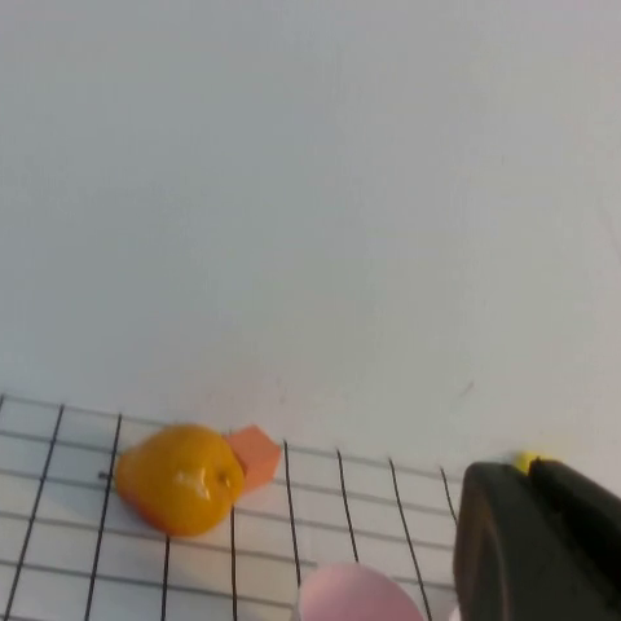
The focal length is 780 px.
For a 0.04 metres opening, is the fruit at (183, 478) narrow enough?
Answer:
no
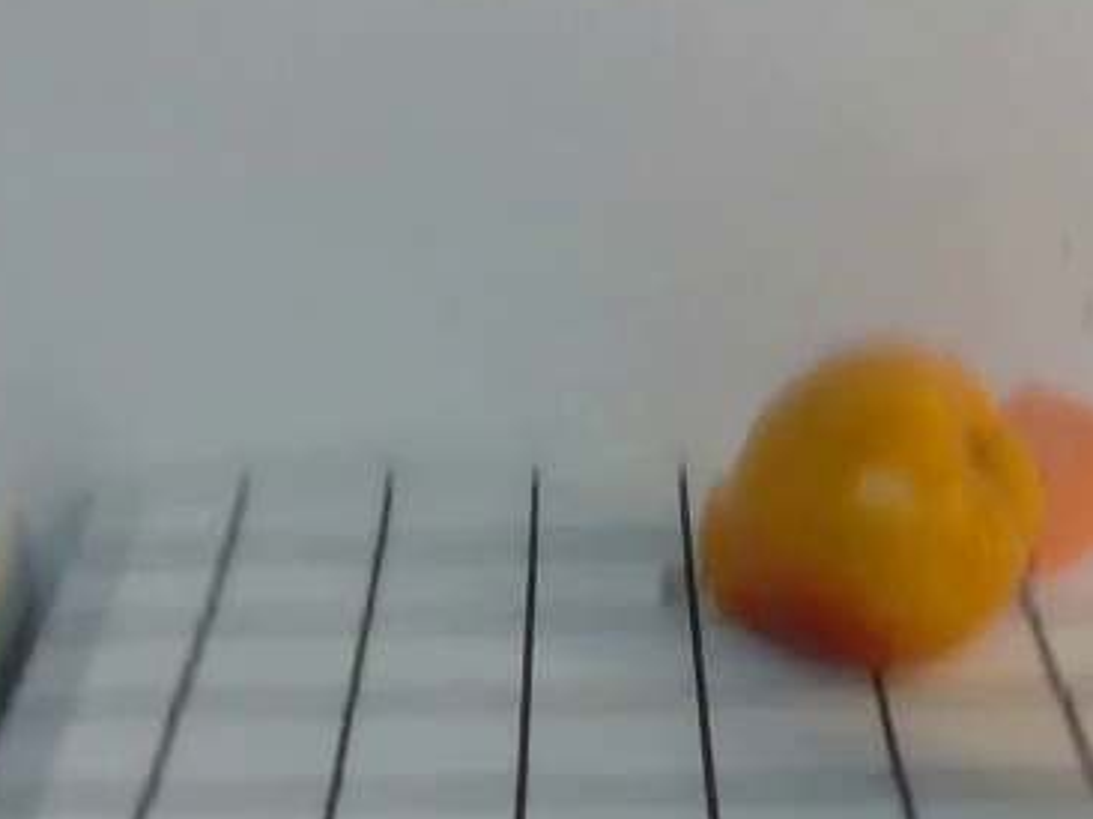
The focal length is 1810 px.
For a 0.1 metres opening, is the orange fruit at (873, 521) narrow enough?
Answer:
yes
